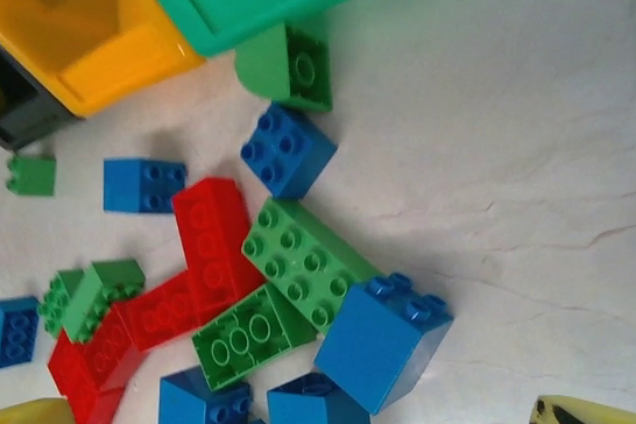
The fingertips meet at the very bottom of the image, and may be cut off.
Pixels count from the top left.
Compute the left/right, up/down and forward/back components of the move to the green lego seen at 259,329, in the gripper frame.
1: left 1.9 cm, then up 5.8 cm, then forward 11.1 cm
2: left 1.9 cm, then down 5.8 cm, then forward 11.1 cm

2

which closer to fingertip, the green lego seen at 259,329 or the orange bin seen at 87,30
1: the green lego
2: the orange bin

1

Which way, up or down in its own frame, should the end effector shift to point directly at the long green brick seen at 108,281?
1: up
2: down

2

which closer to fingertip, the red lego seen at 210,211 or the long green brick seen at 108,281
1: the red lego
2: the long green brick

1

